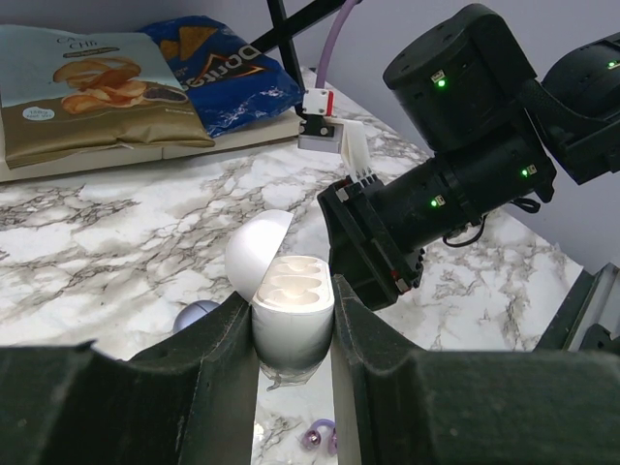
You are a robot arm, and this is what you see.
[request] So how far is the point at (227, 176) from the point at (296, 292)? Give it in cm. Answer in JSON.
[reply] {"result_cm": 39.4}
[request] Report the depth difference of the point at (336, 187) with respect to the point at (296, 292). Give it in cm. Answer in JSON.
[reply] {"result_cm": 17.1}
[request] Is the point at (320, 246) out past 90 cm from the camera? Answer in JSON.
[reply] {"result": false}
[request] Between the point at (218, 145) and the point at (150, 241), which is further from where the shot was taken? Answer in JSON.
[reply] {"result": "point at (218, 145)"}
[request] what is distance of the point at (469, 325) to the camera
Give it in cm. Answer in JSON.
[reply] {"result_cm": 42.5}
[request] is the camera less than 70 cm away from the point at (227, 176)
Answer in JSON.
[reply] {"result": true}
